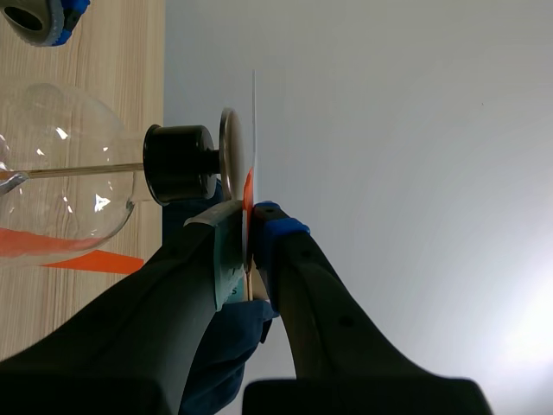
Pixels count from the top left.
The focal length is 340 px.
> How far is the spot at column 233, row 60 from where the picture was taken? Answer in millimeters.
about 777 mm
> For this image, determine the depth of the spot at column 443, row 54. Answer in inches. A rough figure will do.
about 31 in
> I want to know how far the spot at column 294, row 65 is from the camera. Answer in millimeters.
about 788 mm
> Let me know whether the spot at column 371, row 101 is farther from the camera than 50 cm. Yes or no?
yes
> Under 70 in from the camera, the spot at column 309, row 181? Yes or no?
yes
